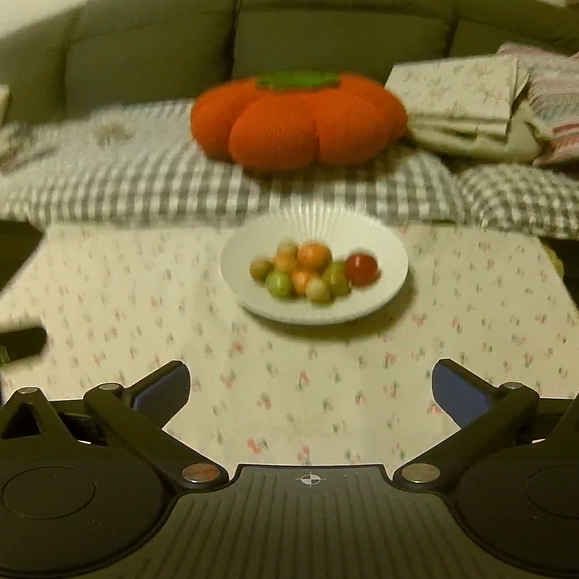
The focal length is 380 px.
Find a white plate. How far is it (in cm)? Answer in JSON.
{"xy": [346, 231], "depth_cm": 48.7}
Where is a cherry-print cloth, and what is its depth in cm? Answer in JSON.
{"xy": [123, 303], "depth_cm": 42.1}
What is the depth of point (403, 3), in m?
0.776
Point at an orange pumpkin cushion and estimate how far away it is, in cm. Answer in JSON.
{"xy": [273, 122], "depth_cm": 49.1}
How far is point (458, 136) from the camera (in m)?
0.630
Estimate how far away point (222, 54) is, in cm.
89.7
